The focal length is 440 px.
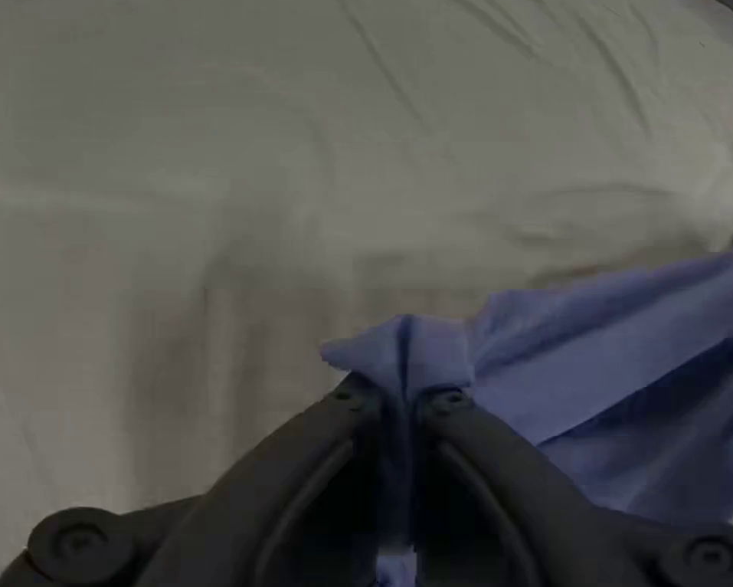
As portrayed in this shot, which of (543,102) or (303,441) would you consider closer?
(303,441)

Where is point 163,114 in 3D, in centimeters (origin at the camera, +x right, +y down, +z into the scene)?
(-17.6, -14.3, 32.3)

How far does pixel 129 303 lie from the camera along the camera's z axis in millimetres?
254

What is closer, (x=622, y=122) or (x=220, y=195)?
(x=220, y=195)

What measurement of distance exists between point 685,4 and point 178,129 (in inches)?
45.00

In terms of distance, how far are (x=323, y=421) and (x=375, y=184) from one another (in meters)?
0.250

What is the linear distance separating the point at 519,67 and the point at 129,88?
0.413 m

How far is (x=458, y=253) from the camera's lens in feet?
0.984

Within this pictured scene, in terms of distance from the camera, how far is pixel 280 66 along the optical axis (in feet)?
1.206

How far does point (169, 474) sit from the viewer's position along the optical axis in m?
0.217

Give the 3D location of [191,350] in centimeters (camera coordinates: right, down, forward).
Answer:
(-10.4, 3.7, 24.8)

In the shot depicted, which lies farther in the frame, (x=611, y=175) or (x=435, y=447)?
(x=611, y=175)

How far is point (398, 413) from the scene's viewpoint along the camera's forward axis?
105 mm

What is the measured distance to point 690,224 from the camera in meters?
0.348

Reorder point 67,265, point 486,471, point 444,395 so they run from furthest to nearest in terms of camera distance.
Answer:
1. point 67,265
2. point 444,395
3. point 486,471

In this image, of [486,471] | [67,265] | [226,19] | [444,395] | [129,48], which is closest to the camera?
[486,471]

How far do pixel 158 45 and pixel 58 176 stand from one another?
0.185m

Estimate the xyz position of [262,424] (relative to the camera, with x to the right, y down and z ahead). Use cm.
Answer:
(-5.8, 7.5, 23.7)

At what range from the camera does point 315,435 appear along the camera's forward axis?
88 millimetres

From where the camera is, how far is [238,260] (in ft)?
0.906

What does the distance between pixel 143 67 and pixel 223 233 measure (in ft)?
0.718

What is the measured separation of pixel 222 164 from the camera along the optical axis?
0.308 m

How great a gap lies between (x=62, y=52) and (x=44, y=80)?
0.050 m
